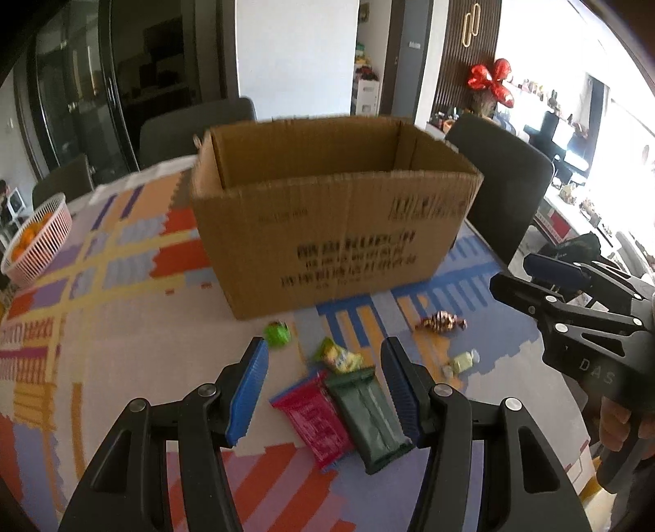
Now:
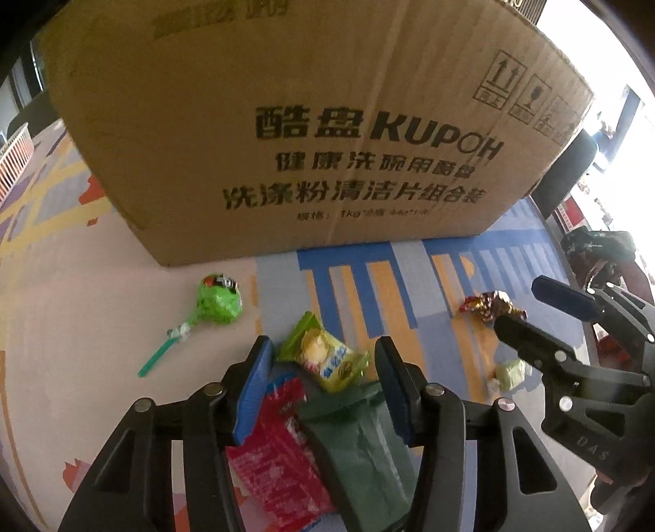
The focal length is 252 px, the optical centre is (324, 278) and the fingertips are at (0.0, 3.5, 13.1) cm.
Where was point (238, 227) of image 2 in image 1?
[286, 295]
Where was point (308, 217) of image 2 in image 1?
[321, 287]
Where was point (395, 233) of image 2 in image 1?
[371, 288]
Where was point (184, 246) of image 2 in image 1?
[256, 307]
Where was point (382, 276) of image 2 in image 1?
[366, 314]
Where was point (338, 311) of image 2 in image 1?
[342, 335]
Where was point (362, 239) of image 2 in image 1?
[352, 295]
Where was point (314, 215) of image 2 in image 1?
[324, 286]
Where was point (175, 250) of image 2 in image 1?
[251, 309]
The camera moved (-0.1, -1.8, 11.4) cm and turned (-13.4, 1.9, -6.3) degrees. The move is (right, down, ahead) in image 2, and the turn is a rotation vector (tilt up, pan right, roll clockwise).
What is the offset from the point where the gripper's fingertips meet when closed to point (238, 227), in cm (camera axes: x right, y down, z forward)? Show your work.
Match in image 1: (286, 295)
Lens distortion: too large to triangulate
Depth ≈ 11.2 cm
Right of the camera ≈ -4.1 cm
Down from the camera ≈ -2.4 cm
From the fingertips = (right, down, depth) - fingertips = (-4.1, -2.4, 11.2) - (0.0, 3.5, 13.1) = (-4.1, -5.9, -1.9) cm
Would closing now pinch that exact spot? no
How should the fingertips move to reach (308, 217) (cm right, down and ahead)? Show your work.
Match in image 1: (321, 287)
Lens distortion: too large to triangulate
Depth ≈ 11.7 cm
Right of the camera = (x - centre x) · depth / focal length = (308 - 324) · 11.7 / 252 = -0.7 cm
Down from the camera = (y - centre y) · depth / focal length = (217 - 278) · 11.7 / 252 = -2.8 cm
From the fingertips = (right, down, depth) - fingertips = (-0.7, -2.8, 11.7) - (0.0, 3.5, 13.1) = (-0.7, -6.3, -1.4) cm
Would closing now pinch that exact spot? no
